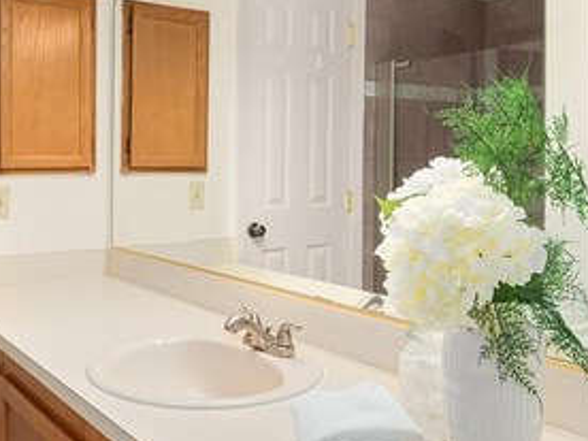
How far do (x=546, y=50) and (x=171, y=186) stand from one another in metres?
1.36

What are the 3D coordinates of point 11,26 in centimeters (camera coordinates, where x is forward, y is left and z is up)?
(228, 92, 63)

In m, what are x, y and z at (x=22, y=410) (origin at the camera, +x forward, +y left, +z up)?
(1.52, 0.60, -0.42)

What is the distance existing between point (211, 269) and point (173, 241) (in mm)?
254

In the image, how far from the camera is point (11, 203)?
2.32m

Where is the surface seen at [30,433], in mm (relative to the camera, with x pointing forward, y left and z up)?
(1481, 569, -460)

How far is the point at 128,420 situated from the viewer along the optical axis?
3.65ft

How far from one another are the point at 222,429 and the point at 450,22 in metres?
0.87

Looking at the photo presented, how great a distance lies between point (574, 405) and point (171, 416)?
0.63 metres

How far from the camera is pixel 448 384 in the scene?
0.95 m

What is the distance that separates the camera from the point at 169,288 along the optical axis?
7.27ft

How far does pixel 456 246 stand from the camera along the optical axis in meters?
0.85

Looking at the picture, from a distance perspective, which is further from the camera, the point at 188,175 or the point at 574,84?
the point at 188,175

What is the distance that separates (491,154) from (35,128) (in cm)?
179

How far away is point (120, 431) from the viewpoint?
3.58ft

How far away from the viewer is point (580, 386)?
1152mm

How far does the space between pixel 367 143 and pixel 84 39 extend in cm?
130

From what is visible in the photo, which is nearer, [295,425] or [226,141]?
[295,425]

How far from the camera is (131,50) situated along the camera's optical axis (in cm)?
245

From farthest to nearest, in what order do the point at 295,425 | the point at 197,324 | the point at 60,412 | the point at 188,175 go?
the point at 188,175 → the point at 197,324 → the point at 60,412 → the point at 295,425

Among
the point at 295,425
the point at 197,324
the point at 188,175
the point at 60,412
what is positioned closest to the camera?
the point at 295,425

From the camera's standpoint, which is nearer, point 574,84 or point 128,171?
point 574,84

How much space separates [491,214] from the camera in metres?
0.86
